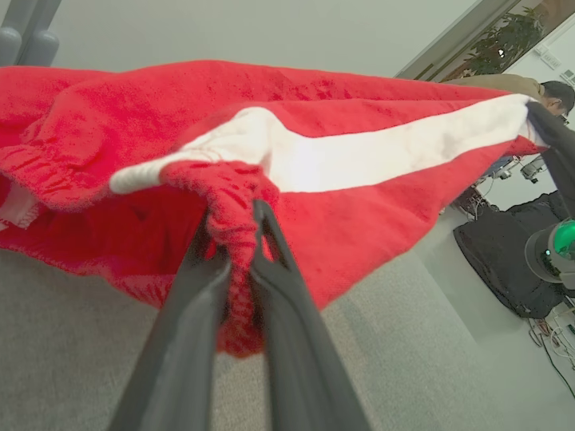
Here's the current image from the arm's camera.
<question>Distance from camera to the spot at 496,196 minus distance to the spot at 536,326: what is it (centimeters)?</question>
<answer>47.5</answer>
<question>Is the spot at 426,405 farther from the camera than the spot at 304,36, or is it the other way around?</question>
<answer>spot at 304,36</answer>
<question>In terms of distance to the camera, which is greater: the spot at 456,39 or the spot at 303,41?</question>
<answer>spot at 456,39</answer>
